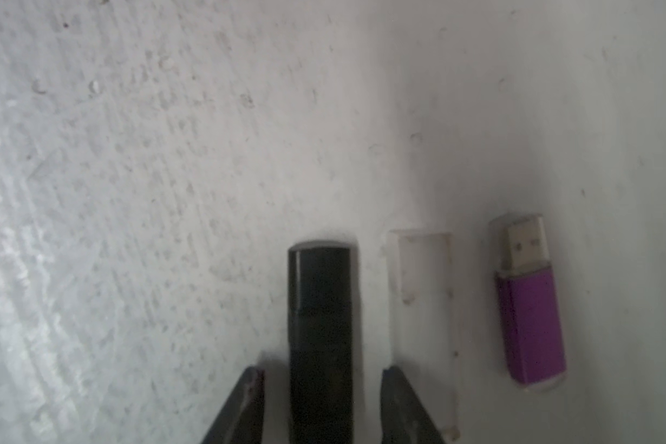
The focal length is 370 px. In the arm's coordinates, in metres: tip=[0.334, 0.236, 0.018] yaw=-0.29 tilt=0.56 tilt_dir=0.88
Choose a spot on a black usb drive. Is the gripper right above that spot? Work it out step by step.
Black usb drive: pixel (320, 353)
Spot straight below the gripper: (323, 387)
Offset right in the picture ≈ -0.001 m
Offset up in the picture ≈ 0.009 m
Picture right, in the arm's axes = (cos(yaw), sin(yaw)) = (cos(-0.29), sin(-0.29)) = (0.958, -0.286)
Picture up, in the arm's axes = (-sin(yaw), cos(yaw)) = (0.286, 0.958)
Move = offset right × picture right + offset up × picture up = -0.001 × (0.958, -0.286) + 0.009 × (0.286, 0.958) = (0.002, 0.009) m
New position = tip + move = (0.334, 0.236) + (0.002, 0.009) = (0.336, 0.245) m
Length of the move = √(0.002² + 0.009²) = 0.009 m
Lined up (within 0.02 m)? 0.009 < 0.02, so yes
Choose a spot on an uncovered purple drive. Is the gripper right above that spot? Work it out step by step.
Uncovered purple drive: pixel (530, 324)
Spot straight below the gripper: (323, 387)
Offset right in the picture ≈ 0.064 m
Offset up in the picture ≈ 0.012 m
Picture right, in the arm's axes = (cos(yaw), sin(yaw)) = (cos(-0.29), sin(-0.29)) = (0.958, -0.286)
Picture up, in the arm's axes = (-sin(yaw), cos(yaw)) = (0.286, 0.958)
Move = offset right × picture right + offset up × picture up = 0.064 × (0.958, -0.286) + 0.012 × (0.286, 0.958) = (0.065, -0.007) m
New position = tip + move = (0.334, 0.236) + (0.065, -0.007) = (0.399, 0.229) m
Length of the move = √(0.065² + (-0.007)²) = 0.065 m
Lined up (within 0.02 m)? 0.065 ≥ 0.02, so no
